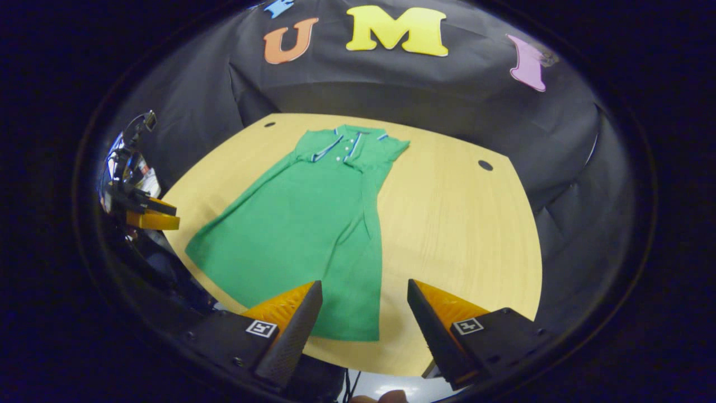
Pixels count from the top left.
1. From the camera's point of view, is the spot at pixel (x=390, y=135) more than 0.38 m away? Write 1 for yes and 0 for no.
1
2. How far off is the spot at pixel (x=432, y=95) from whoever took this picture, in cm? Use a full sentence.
From where the picture was taken, the spot at pixel (x=432, y=95) is about 46.3 cm away.
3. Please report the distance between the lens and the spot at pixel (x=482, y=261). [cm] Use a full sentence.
The range from the camera to the spot at pixel (x=482, y=261) is 24.8 cm.
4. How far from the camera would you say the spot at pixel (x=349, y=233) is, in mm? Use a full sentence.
Seen from the camera, the spot at pixel (x=349, y=233) lies at a depth of 292 mm.
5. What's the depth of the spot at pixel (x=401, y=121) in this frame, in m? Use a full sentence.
From the lens, the spot at pixel (x=401, y=121) is about 0.604 m away.
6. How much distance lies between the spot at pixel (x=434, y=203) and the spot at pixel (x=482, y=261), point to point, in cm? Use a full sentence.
The real-world distance between the spot at pixel (x=434, y=203) and the spot at pixel (x=482, y=261) is approximately 16.4 cm.
